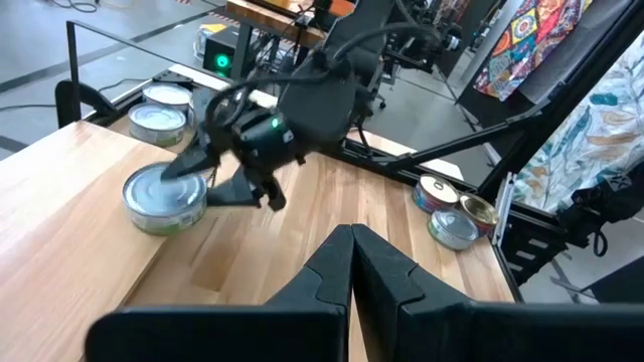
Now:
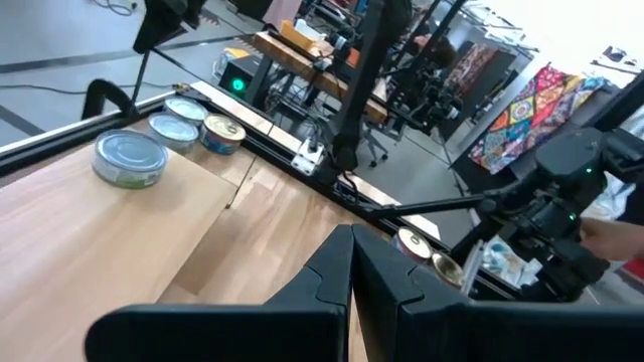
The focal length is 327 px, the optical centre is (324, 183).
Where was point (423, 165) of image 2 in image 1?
[427, 106]
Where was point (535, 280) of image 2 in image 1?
[568, 202]
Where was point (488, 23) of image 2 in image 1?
out of view
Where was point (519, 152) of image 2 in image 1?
[528, 72]
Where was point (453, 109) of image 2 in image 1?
[452, 38]
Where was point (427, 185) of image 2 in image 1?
[435, 126]
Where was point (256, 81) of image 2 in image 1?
[239, 53]
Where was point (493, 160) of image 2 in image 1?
[500, 86]
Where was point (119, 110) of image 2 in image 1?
[94, 110]
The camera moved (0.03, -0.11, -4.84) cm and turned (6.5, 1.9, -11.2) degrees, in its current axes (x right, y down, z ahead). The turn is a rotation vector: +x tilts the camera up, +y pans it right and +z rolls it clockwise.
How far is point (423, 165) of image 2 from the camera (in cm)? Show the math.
Match in image 1: (427, 106)
Lens distortion: small
Without the rotation = (427, 106) rotated by (-6.5, -1.9, 11.2) degrees = (423, 164)
Disparity in y = 164 - 165 = -1 px, too small to triangulate
Estimated depth ≈ 411.9 cm
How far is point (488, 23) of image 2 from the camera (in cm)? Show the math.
Match in image 1: out of view, so can't triangulate
Estimated depth ≈ 445.8 cm
